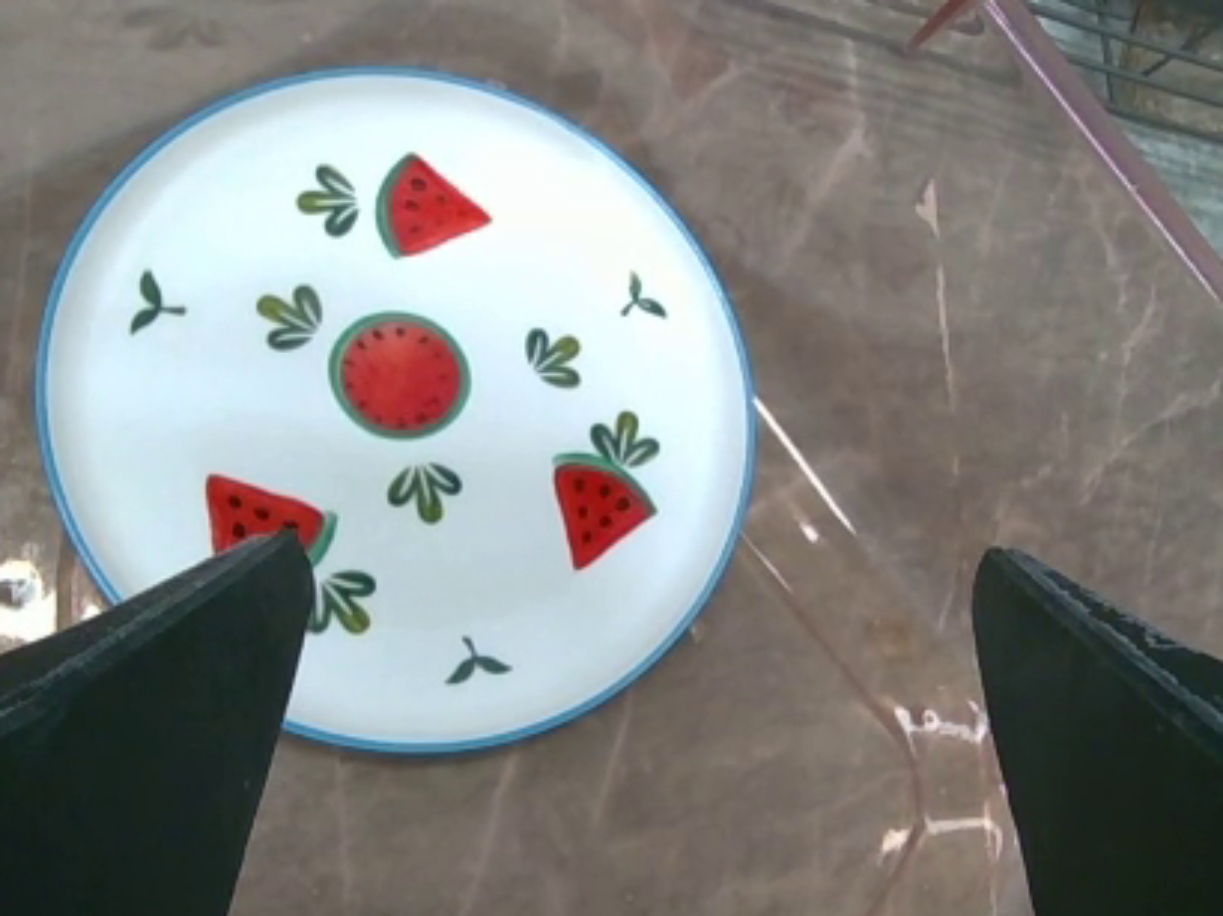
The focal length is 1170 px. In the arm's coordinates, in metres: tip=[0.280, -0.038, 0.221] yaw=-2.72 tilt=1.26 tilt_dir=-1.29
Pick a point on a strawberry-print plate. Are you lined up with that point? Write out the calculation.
Strawberry-print plate: at (377, 317)
Spot straight below the gripper: (379, 717)
Offset right in the picture: about -0.011 m
Offset up in the picture: about 0.117 m
Picture right, in the arm's axes = (cos(yaw), sin(yaw)) = (cos(-2.72), sin(-2.72)) = (-0.912, -0.409)
Picture up, in the arm's axes = (-sin(yaw), cos(yaw)) = (0.409, -0.912)
Move = offset right * picture right + offset up * picture up = -0.011 * (-0.912, -0.409) + 0.117 * (0.409, -0.912) = (0.058, -0.102) m
New position = tip + move = (0.280, -0.038) + (0.058, -0.102) = (0.338, -0.140) m
Length of the move = sqrt(0.058^2 + (-0.102)^2) = 0.117 m
Lined up (within 0.02 m)? 0.117 >= 0.02, so no
